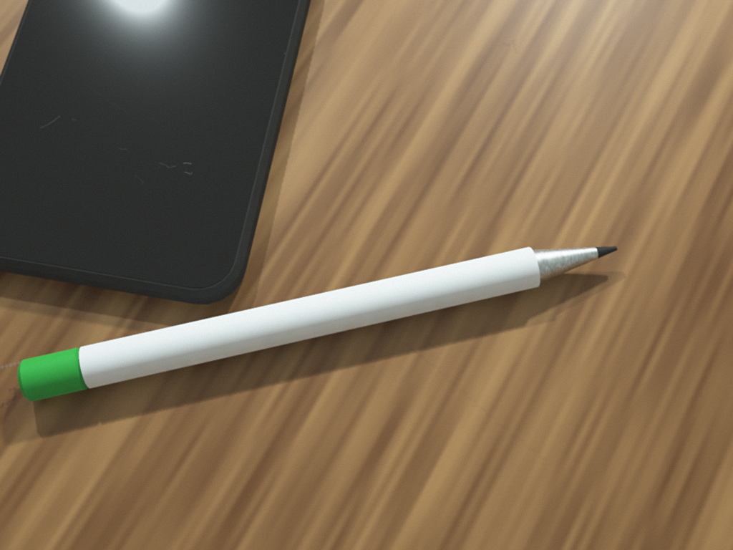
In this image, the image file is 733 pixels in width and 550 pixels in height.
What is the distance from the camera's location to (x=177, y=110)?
237 mm

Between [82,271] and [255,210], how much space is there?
4.5 centimetres

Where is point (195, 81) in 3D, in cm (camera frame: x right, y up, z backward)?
(-4.5, 5.1, -24.0)

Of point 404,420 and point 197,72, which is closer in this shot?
point 404,420

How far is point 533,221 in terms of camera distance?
234mm

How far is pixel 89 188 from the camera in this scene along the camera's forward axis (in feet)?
0.75

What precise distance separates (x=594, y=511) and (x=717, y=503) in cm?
2.9

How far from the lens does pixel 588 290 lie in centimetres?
22.7

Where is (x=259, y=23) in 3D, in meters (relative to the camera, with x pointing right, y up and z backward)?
(-0.029, 0.068, -0.246)

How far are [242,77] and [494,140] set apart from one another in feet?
0.23

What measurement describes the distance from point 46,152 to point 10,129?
12 millimetres

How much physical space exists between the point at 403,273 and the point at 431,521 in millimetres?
61

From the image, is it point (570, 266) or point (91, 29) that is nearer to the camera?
point (570, 266)

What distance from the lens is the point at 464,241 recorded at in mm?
232

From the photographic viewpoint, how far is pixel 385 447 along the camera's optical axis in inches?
8.42

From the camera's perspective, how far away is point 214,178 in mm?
230

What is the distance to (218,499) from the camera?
0.21 metres

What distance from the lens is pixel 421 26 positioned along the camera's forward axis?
25.5 cm

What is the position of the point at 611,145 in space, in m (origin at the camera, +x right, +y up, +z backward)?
(0.065, 0.034, -0.242)

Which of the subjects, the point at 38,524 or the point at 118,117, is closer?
the point at 38,524
